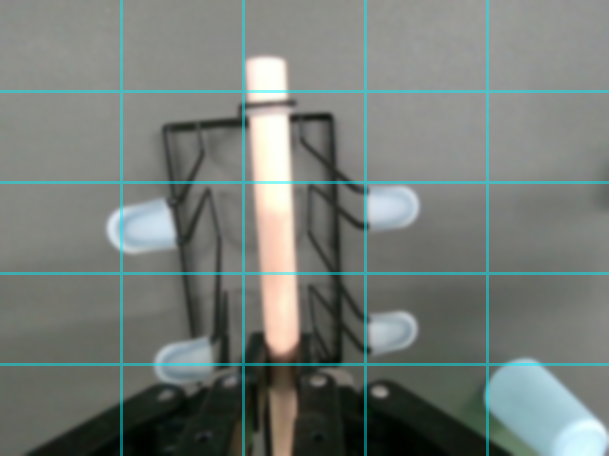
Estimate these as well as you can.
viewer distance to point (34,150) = 27.5 centimeters
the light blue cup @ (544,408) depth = 32.7 centimeters
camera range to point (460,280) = 36.2 centimeters
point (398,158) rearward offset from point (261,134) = 19.9 centimeters
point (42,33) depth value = 26.0 centimeters
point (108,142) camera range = 28.3 centimeters
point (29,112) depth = 26.9 centimeters
